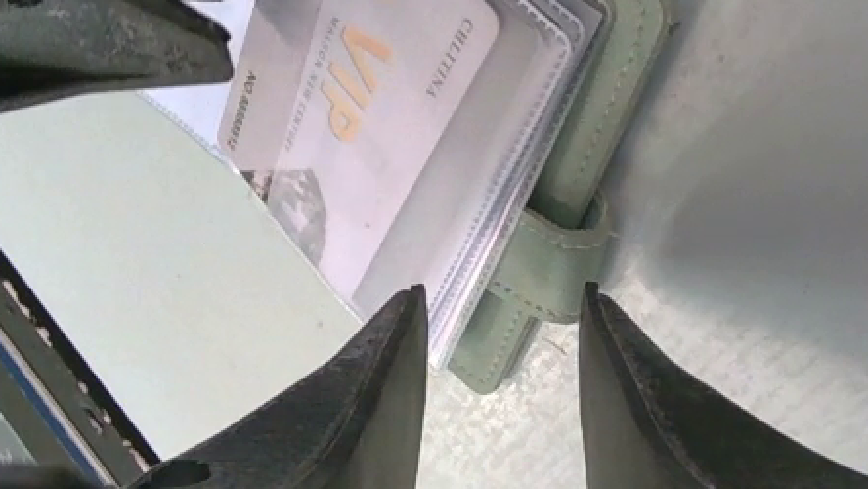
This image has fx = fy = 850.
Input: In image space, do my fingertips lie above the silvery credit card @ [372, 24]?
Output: No.
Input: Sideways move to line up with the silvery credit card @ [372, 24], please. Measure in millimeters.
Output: Left by 24 mm.
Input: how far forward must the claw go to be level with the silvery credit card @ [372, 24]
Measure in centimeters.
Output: Roughly 4.5 cm.
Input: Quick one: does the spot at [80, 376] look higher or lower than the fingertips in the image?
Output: Lower.
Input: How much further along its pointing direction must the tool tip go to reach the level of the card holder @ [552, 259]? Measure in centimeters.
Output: Roughly 0.9 cm.
